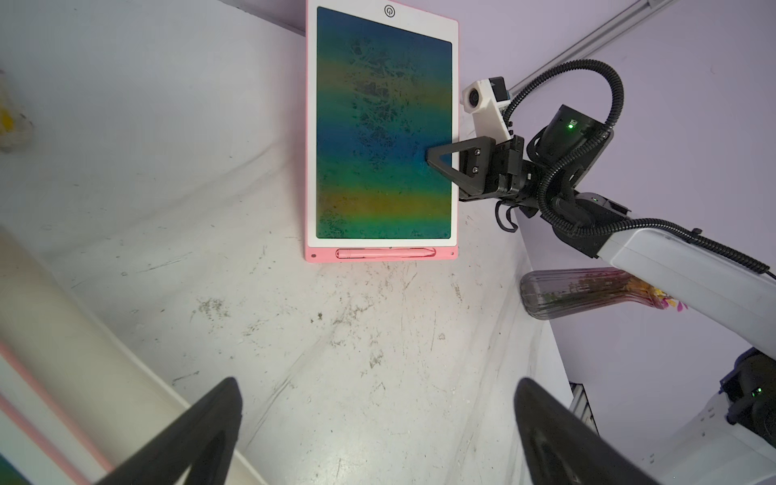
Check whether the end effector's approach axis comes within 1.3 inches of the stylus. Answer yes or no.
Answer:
No.
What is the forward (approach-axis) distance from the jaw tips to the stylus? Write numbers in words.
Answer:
Nine inches.
